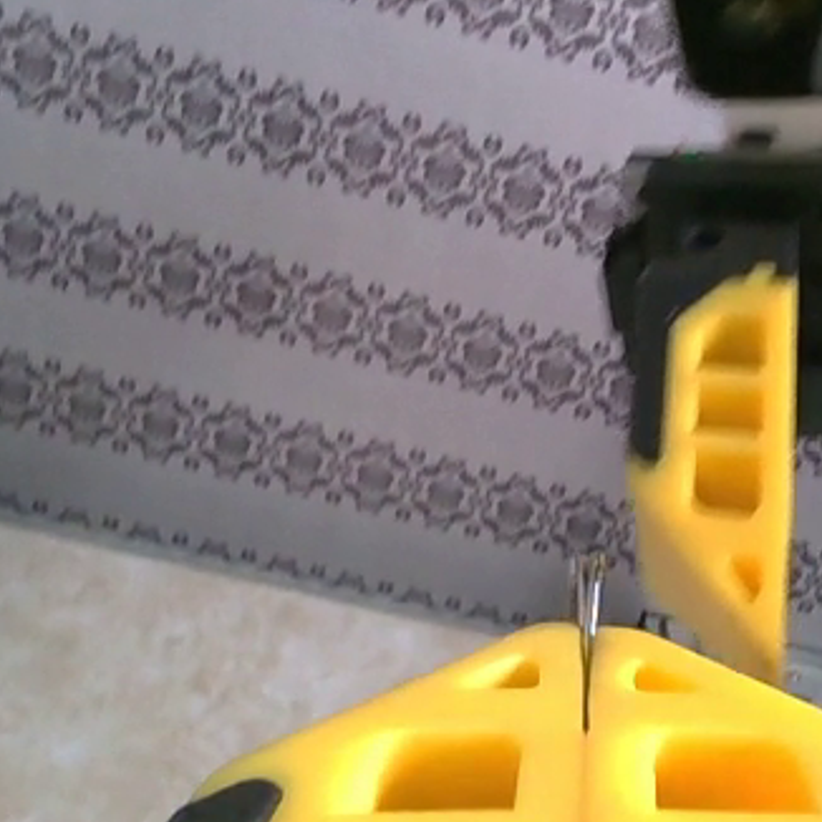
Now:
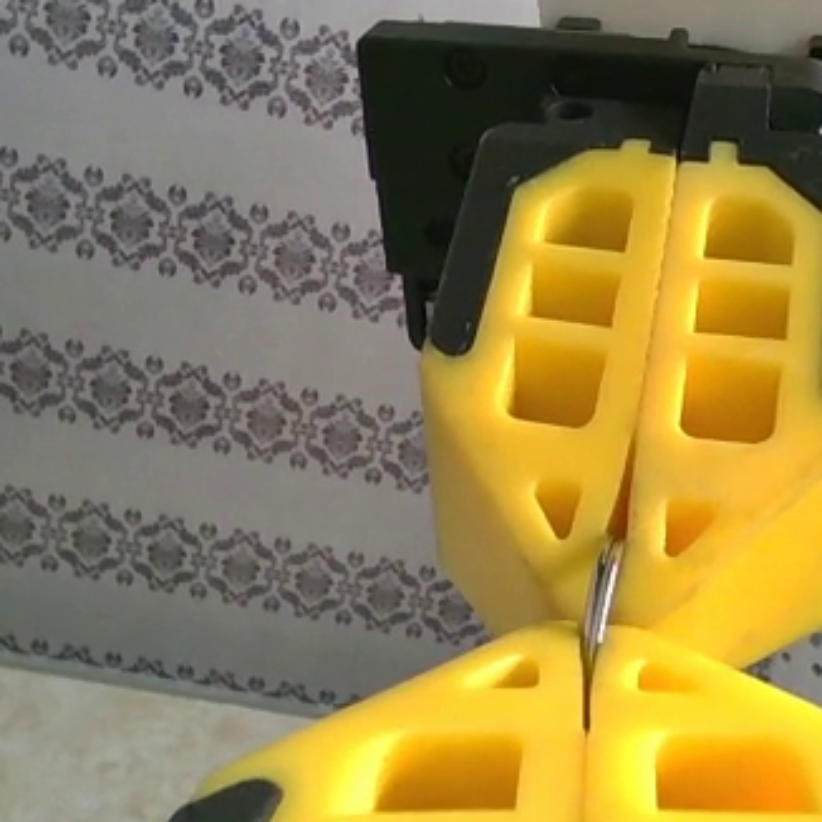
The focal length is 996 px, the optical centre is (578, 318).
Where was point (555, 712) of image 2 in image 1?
on the gripper
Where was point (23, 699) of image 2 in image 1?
[95, 573]
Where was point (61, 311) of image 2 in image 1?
[132, 195]
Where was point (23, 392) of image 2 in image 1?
[95, 275]
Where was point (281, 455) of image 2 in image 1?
[346, 349]
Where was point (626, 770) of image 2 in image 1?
on the gripper
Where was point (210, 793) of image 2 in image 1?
on the gripper
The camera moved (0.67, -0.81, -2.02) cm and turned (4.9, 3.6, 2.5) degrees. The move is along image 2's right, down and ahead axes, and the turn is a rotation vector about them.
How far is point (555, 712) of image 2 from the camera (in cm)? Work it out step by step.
In image 1: it moves with the camera, so can't triangulate
Depth by eye ≈ 7.4 cm
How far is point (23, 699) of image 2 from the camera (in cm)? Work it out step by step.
In image 1: (95, 573)
Lens distortion: small
With the camera's turn undone = (95, 573) rotated by (-4.9, -3.6, -2.5) degrees = (15, 700)
Shift in x = 15 − 23 = -8 px, too small to triangulate
Depth by eye ≈ 71.1 cm
